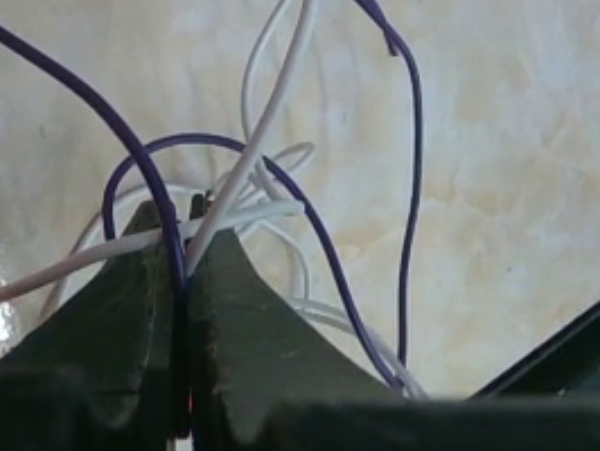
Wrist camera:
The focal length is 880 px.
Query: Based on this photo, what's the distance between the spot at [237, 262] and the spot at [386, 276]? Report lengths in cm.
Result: Somewhere around 14.6 cm.
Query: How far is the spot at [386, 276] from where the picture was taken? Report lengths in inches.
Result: Roughly 10.1 in from the viewpoint.
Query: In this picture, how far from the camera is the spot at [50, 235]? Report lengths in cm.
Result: Maybe 17.7 cm.
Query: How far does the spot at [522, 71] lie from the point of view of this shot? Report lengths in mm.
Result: It's about 296 mm away.
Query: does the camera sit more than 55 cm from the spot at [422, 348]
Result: no
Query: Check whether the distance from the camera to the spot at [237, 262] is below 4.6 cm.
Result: no
